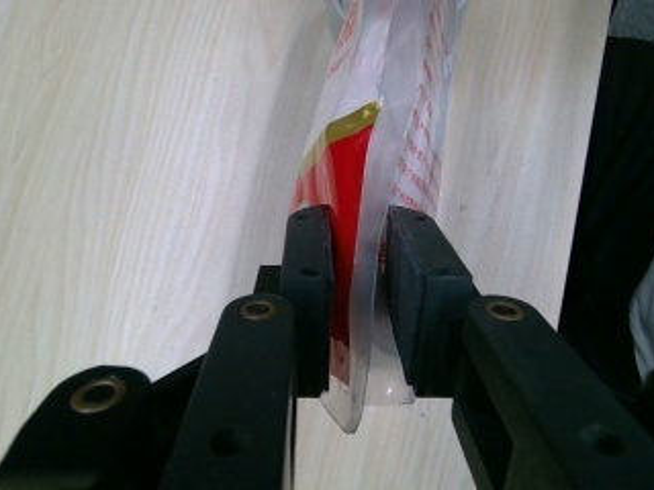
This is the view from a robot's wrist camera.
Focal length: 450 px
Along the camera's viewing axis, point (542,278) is 304 mm out.
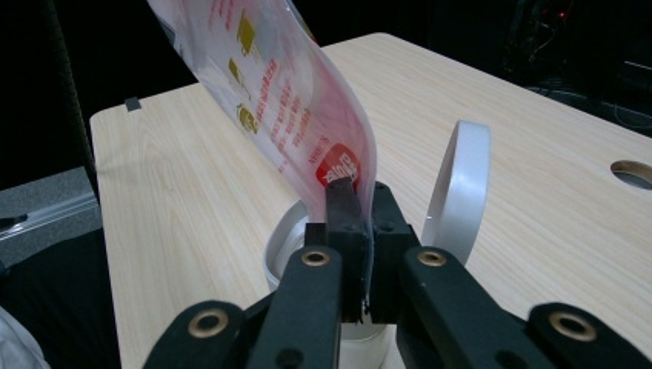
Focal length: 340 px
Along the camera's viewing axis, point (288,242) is 205 mm out.
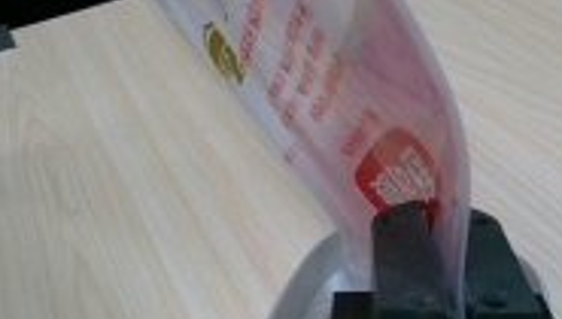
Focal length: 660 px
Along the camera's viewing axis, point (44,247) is 379 mm out.
